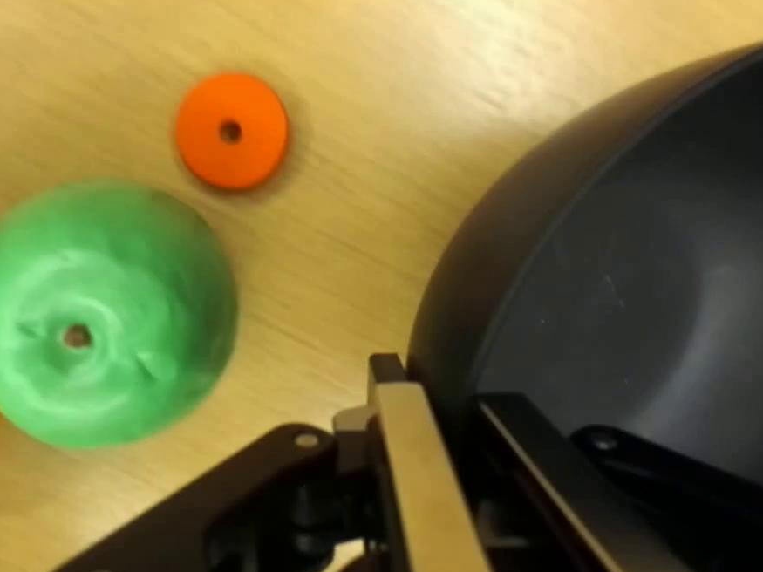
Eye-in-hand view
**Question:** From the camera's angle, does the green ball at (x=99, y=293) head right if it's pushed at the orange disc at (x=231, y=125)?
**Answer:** yes

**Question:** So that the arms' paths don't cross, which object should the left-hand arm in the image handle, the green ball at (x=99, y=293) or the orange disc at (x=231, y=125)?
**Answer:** the green ball

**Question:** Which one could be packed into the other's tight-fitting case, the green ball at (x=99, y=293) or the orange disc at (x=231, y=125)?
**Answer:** the orange disc

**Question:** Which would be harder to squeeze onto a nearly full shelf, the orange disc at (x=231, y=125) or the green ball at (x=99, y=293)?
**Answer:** the green ball

